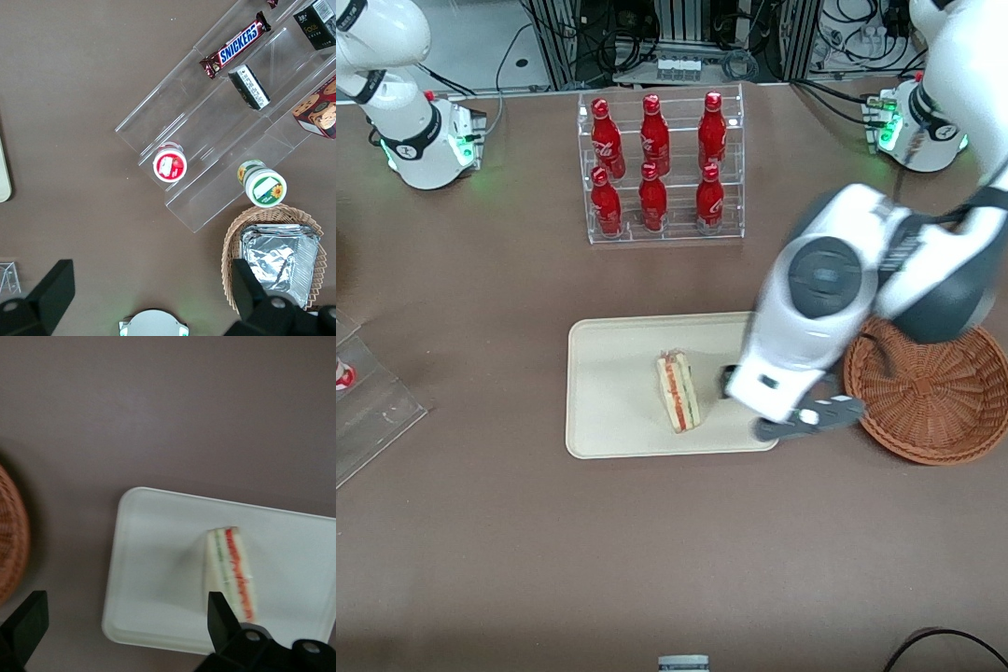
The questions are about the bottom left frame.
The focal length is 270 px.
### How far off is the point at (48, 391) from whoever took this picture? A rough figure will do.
0.37 metres.

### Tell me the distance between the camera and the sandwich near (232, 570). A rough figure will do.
0.39 metres.

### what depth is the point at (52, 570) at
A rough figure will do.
0.42 metres.

